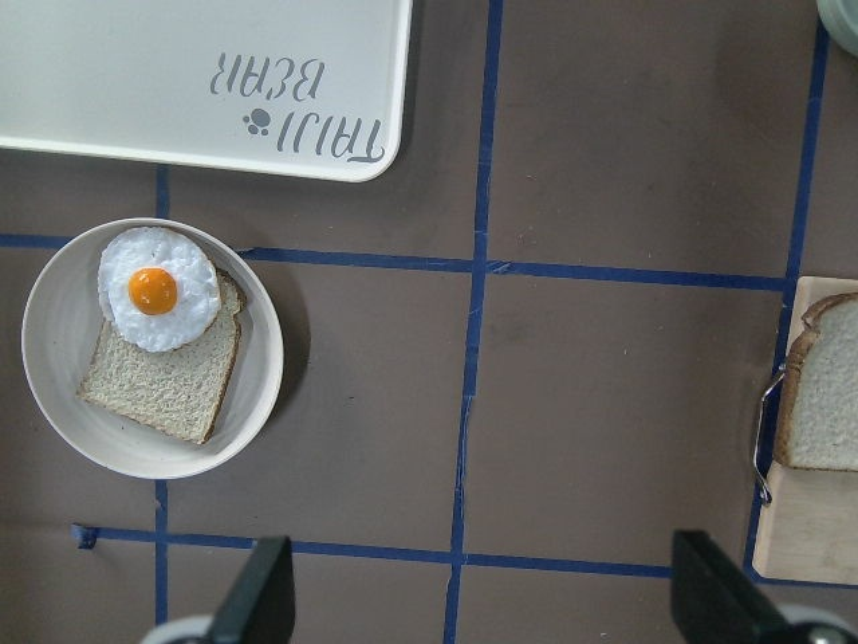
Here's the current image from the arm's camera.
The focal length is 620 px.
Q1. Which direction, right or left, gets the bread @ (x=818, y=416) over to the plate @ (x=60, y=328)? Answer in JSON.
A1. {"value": "left"}

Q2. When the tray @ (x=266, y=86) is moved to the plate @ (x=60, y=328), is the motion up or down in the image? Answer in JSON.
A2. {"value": "down"}

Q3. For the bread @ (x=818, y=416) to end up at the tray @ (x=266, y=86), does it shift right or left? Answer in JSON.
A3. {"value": "left"}

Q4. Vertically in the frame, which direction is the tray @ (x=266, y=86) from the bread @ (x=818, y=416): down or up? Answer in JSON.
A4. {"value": "up"}

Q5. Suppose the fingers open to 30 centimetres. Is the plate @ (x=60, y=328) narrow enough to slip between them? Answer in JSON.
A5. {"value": true}

